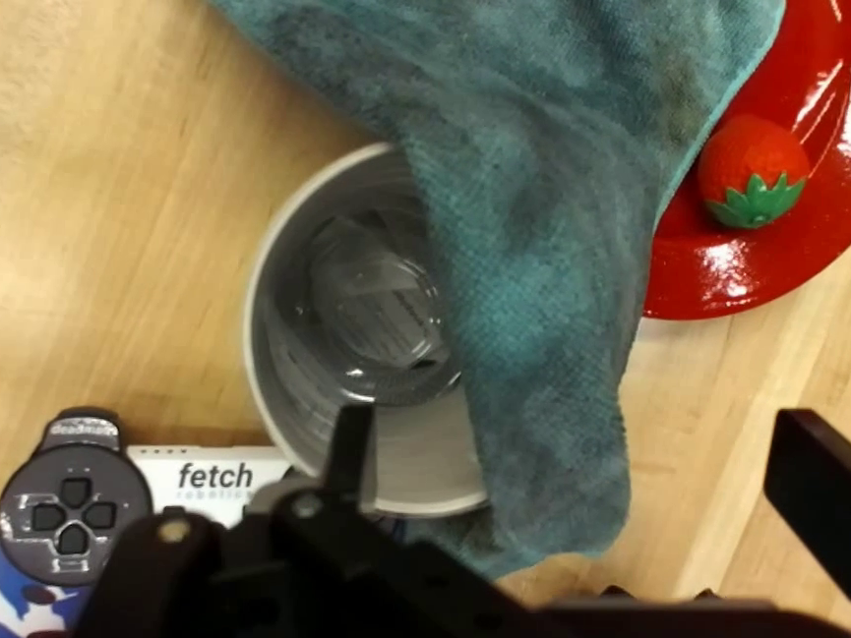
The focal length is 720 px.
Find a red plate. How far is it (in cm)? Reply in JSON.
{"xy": [837, 85], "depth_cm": 33.5}
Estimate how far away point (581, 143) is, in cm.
21.2
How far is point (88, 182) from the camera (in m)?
0.268
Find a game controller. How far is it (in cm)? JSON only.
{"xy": [90, 485], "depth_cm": 24.2}
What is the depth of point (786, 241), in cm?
33.2
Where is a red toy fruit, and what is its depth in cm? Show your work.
Location: (754, 160)
Edge pixels: (713, 135), (787, 210)
Span in the image = √((787 − 713)² + (210 − 135)²) = 105 px
Physical span ≈ 4.5 cm
Distance = focal length × physical span / span in the image = 720 × 4.5 / 105 = 30.9 cm
